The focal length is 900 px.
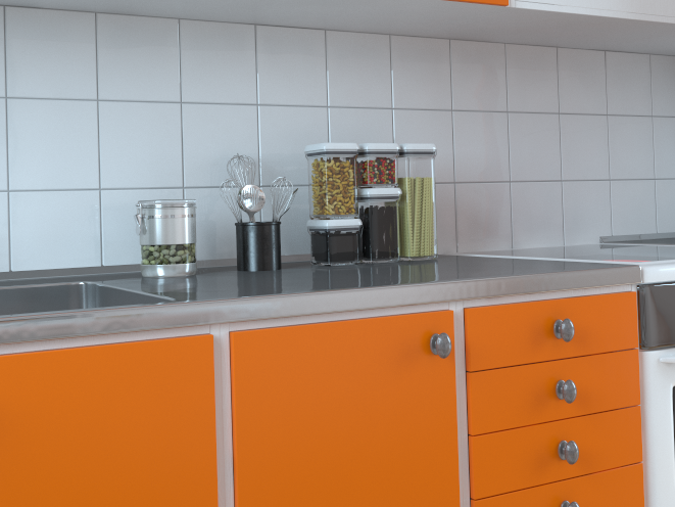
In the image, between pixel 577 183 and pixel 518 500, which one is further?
pixel 577 183

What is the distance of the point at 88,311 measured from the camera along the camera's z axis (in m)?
1.18

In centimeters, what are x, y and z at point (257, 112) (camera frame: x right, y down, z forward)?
(-18, -32, 205)

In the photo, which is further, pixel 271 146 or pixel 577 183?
pixel 577 183

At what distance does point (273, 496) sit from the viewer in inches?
52.6

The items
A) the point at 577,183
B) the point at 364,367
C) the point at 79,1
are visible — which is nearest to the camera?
the point at 364,367

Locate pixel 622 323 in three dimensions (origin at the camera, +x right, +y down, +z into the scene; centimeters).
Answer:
(52, 13, 170)

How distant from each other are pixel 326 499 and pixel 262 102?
99cm

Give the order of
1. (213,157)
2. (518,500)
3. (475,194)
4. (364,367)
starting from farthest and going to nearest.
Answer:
(475,194)
(213,157)
(518,500)
(364,367)

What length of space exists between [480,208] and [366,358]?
3.51 ft

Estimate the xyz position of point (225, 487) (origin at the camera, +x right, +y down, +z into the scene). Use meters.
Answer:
(-0.16, 0.33, 1.31)

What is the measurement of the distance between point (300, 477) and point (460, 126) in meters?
1.25

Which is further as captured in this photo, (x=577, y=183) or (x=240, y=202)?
(x=577, y=183)

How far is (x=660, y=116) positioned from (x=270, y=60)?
131 centimetres

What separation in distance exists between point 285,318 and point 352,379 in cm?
15

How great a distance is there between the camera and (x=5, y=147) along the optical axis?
1756 mm

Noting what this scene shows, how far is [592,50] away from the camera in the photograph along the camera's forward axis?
2.59 meters

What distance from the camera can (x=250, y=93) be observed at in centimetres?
203

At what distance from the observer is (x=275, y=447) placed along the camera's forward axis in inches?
52.5

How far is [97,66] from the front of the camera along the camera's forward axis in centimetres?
185

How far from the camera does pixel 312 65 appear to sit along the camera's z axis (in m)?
2.12

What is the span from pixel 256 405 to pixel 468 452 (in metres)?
0.41

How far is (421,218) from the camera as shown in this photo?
2033 mm
